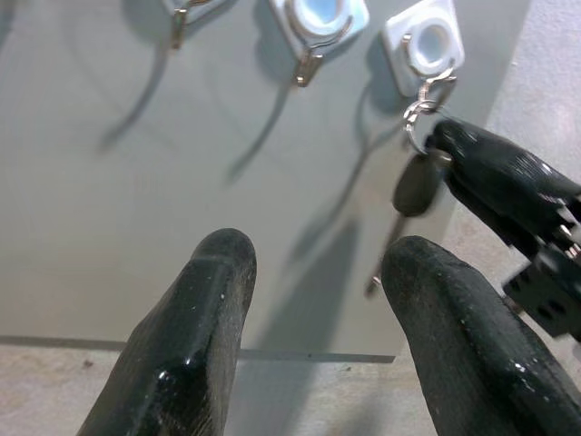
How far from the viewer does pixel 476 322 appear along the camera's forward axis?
6.3 centimetres

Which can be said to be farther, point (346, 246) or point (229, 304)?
point (346, 246)

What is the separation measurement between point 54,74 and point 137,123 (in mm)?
40

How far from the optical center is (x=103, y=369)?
8.66 inches

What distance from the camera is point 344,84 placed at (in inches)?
7.77

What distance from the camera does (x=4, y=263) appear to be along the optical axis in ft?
0.608

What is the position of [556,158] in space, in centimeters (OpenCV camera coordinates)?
(18.0, -4.2, 25.4)

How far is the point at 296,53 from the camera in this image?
187 millimetres

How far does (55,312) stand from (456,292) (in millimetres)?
211

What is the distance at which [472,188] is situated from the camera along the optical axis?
164 mm

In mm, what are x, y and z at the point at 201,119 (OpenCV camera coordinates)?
(-48, -50, 187)

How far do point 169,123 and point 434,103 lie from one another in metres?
0.147

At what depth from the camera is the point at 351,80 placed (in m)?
0.198

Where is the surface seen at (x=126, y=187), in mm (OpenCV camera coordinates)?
(-86, -16, 188)

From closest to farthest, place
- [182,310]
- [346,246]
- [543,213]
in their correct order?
[182,310]
[543,213]
[346,246]

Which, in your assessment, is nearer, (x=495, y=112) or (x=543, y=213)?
(x=543, y=213)

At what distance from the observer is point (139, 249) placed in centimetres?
19.9

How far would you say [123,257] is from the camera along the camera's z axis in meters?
0.199

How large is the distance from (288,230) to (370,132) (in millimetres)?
74

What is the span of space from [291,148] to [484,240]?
0.157 metres

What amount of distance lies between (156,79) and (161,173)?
46 millimetres

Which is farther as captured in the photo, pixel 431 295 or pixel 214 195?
pixel 214 195

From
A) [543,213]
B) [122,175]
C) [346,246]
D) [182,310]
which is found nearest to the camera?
[182,310]
